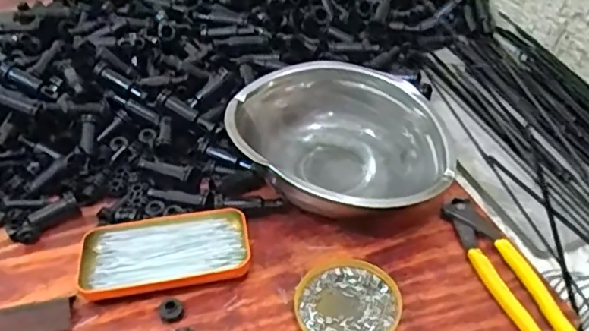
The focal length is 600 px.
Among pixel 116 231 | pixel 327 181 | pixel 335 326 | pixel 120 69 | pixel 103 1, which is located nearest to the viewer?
pixel 335 326

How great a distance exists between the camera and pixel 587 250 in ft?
1.781

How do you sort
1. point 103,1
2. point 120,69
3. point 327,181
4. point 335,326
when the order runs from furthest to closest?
point 103,1, point 120,69, point 327,181, point 335,326

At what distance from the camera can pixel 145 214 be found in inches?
22.22

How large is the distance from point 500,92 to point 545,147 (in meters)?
0.111

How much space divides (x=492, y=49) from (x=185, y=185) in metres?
0.450

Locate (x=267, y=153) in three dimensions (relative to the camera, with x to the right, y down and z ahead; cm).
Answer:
(-2.9, -1.2, 63.8)

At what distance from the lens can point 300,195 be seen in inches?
22.61

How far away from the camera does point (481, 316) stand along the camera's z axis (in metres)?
0.479

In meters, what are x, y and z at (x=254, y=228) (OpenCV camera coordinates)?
(-0.037, 0.059, 0.556)

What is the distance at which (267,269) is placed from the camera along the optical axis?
52.3 cm

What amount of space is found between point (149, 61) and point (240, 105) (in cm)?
15.7

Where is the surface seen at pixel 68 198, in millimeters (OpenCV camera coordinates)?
(-215, 31, 573)

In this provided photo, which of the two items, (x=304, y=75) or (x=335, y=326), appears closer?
(x=335, y=326)

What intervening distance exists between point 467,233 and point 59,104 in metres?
0.419

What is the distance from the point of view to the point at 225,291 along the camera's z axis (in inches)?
19.83

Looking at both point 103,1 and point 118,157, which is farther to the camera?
point 103,1

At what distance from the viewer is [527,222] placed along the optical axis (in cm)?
56.8

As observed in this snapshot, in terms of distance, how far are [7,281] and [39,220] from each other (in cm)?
6.4

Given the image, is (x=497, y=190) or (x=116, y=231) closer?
(x=116, y=231)

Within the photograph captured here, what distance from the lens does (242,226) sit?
54.4 centimetres

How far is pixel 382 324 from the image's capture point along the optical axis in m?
0.473

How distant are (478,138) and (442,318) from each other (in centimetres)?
25.5
